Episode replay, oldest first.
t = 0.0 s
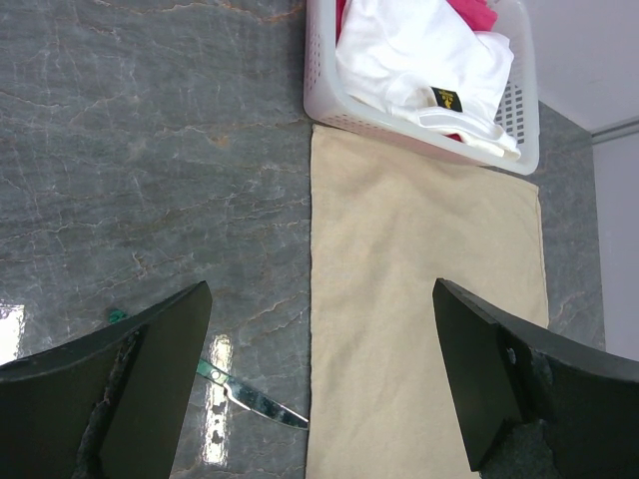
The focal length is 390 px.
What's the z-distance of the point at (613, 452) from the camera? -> About 0.060 meters.
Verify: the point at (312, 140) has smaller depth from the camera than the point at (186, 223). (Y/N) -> N
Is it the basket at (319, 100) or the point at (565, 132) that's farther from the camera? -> The point at (565, 132) sits farther back.
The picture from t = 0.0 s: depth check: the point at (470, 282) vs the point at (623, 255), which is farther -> the point at (623, 255)
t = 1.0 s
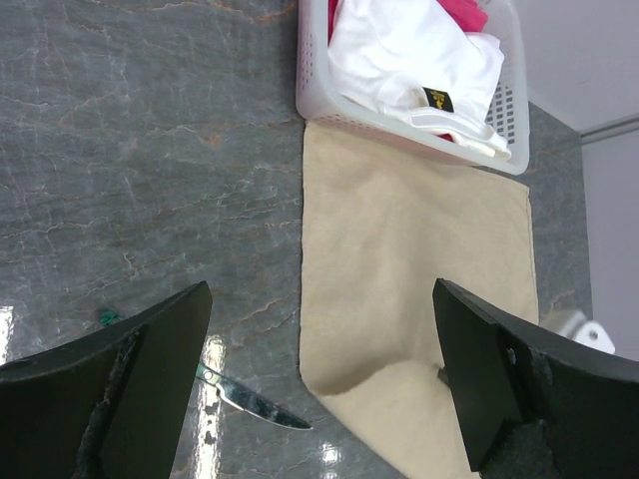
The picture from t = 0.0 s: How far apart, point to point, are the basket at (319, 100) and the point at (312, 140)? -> Around 0.062 meters, point to point.
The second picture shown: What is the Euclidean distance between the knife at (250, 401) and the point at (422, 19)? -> 0.463 meters
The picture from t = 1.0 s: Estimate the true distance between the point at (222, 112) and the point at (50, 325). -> Roughly 0.241 meters.
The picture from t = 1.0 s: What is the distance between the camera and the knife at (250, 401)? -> Maybe 0.373 meters.
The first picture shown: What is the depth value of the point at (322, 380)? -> Close to 0.419 meters.
